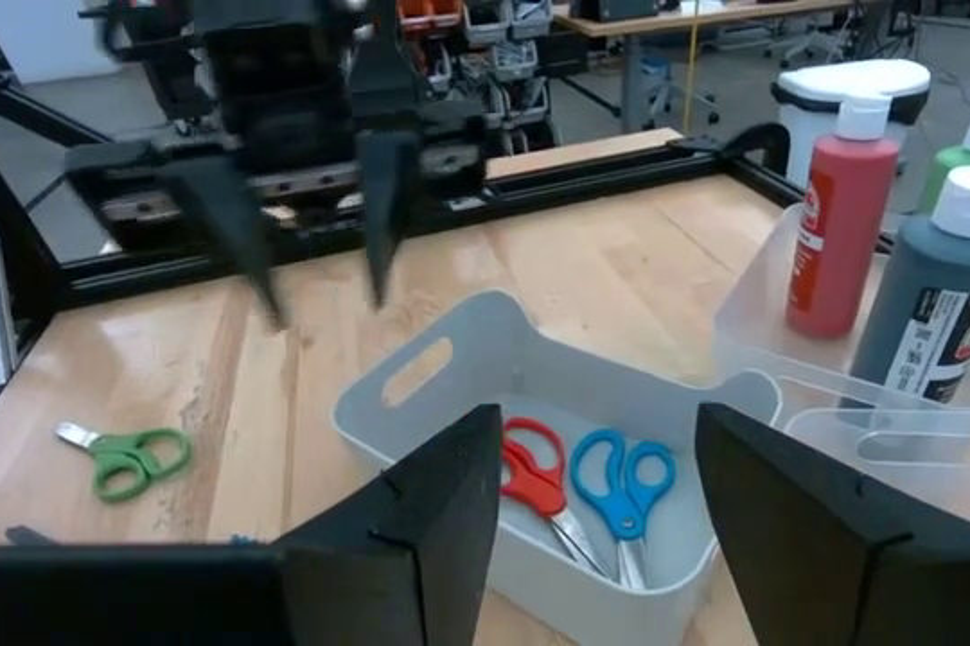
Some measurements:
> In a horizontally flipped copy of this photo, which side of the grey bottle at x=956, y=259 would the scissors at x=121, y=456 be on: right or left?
Right.
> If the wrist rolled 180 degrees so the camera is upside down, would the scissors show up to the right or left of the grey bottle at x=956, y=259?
Right.
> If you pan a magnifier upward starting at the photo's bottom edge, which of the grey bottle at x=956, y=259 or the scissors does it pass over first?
The scissors.
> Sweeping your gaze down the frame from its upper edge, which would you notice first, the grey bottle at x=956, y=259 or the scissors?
The grey bottle.
